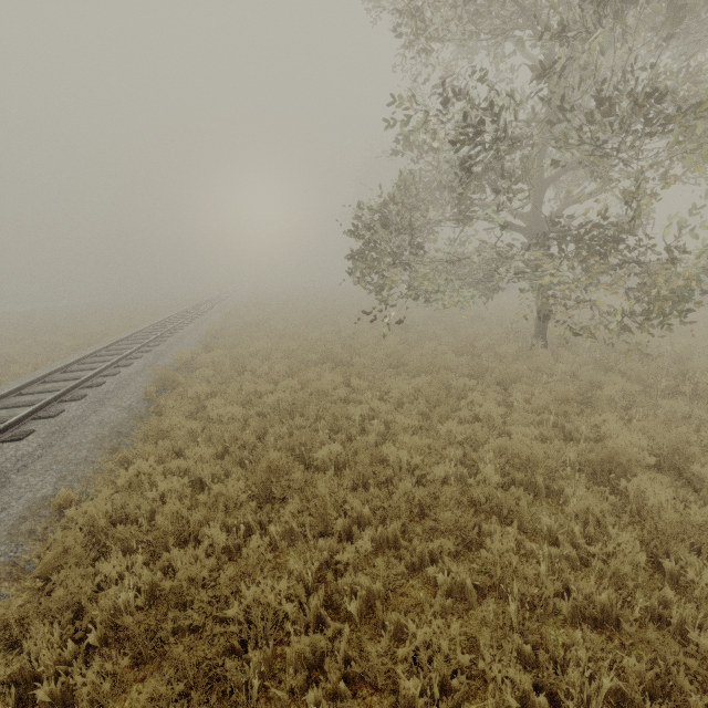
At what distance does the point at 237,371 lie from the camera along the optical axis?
39.8 feet

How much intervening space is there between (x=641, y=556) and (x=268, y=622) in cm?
390

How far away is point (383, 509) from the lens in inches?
208

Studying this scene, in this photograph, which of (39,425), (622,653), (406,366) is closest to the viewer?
(622,653)

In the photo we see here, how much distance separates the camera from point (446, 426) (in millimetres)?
6746

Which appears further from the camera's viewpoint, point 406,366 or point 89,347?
point 89,347

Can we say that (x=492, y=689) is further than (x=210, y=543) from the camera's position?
No

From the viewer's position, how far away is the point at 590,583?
11.8ft

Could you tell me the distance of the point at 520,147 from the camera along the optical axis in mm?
8523

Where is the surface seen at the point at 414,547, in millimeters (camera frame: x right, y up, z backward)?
(743, -2379, -4363)

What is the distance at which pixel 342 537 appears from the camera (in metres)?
4.70

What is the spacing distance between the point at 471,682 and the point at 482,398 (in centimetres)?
620

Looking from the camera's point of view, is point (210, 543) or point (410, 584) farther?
point (210, 543)

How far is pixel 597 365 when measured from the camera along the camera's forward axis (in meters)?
9.96

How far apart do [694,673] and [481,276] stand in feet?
36.1

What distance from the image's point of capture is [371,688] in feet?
10.2

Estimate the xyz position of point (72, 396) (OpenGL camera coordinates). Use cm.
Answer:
(-716, -108, -901)

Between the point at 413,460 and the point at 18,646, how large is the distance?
4941mm

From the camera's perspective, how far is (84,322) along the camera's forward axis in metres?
26.6

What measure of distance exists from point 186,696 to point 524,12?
1206cm

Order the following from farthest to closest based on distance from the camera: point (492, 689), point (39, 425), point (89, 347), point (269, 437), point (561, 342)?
point (89, 347) → point (561, 342) → point (39, 425) → point (269, 437) → point (492, 689)

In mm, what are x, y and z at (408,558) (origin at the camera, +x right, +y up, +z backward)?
(651, -2426, -4207)

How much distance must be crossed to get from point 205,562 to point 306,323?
17049mm
